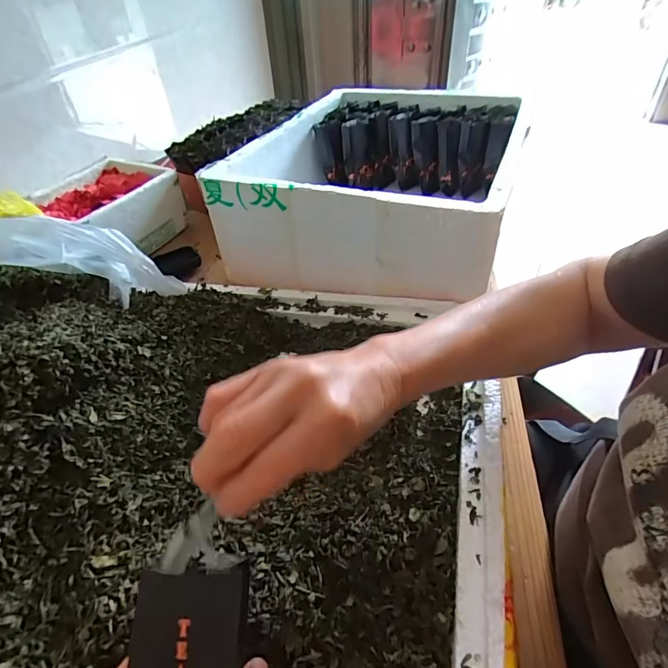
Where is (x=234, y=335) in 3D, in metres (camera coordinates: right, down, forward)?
(-0.114, 0.002, 0.471)

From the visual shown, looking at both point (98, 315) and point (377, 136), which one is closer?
point (98, 315)

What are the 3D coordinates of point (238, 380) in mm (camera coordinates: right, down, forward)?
(-53, 26, 230)

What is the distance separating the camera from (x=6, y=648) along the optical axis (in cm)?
25.4

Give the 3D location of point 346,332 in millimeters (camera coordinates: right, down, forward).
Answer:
(14, -2, 481)

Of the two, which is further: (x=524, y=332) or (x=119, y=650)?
(x=524, y=332)

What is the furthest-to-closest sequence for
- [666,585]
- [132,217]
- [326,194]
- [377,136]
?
[377,136] > [132,217] > [326,194] > [666,585]

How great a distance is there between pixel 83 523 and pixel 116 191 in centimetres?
58.0

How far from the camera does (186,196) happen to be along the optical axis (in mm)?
819

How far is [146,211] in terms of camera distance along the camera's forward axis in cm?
67.9

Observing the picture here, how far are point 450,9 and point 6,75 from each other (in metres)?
2.25

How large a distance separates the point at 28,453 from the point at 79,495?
0.05m

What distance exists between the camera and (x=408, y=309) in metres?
0.48

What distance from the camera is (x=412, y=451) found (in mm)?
373

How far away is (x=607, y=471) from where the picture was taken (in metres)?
0.29

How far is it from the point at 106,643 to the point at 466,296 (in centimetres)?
42.5

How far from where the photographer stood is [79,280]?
0.50 m

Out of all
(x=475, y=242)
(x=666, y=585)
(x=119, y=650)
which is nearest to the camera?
(x=666, y=585)

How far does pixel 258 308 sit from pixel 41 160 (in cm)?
51.2

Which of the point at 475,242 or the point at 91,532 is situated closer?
the point at 91,532

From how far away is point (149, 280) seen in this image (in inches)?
18.66

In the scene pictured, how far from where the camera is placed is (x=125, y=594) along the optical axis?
26.6 centimetres

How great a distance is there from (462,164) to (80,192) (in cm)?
64.4
